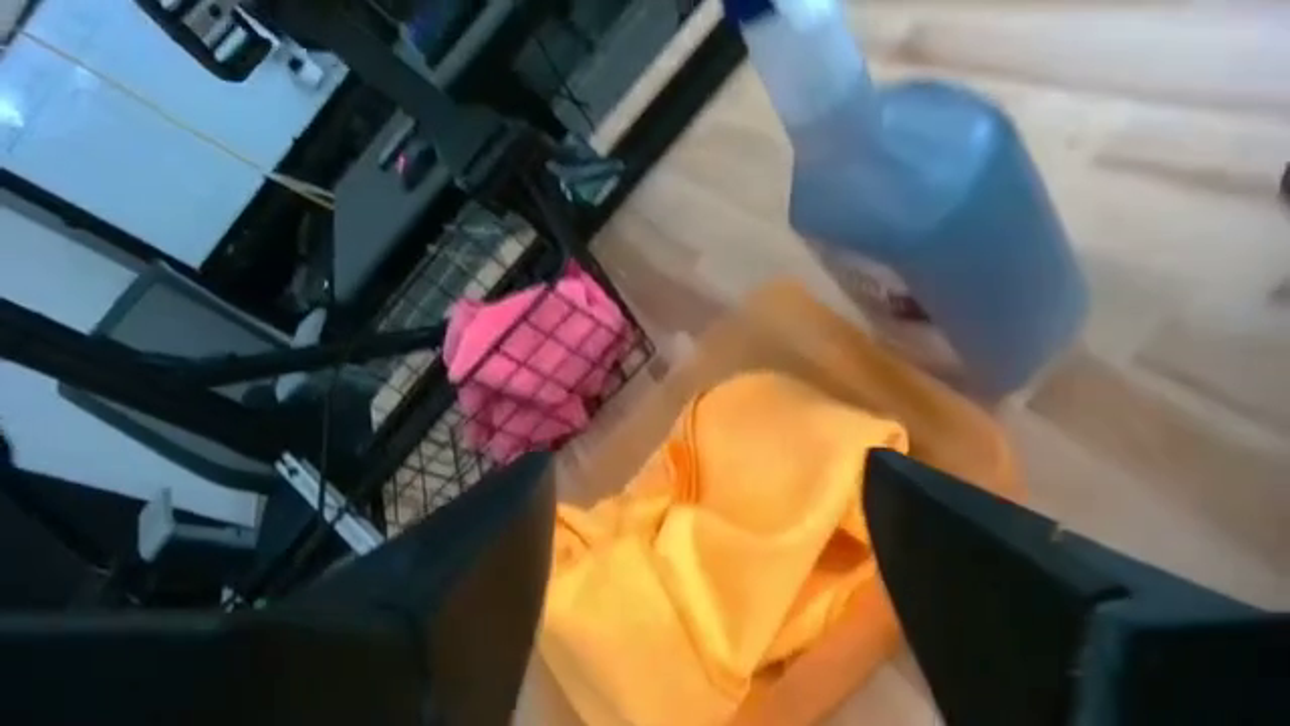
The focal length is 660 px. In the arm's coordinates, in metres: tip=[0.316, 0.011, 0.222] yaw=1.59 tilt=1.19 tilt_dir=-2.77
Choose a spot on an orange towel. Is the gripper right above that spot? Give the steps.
Orange towel: pixel (710, 567)
Going straight down, the gripper lands at: (1096, 717)
Offset right in the image ≈ -0.104 m
Offset up in the image ≈ 0.057 m
Image right, in the arm's axes = (cos(yaw), sin(yaw)) = (cos(1.59), sin(1.59)) = (-0.019, 1.000)
Image up, in the arm's axes = (-sin(yaw), cos(yaw)) = (-1.000, -0.019)
Move = offset right × image right + offset up × image up = -0.104 × (-0.019, 1.000) + 0.057 × (-1.000, -0.019) = (-0.055, -0.105) m
Goal = tip + move = (0.316, 0.011) + (-0.055, -0.105) = (0.261, -0.094) m
Length of the move = √((-0.055)² + (-0.105)²) = 0.119 m
Lined up (within 0.02 m)? 0.119 ≥ 0.02, so no
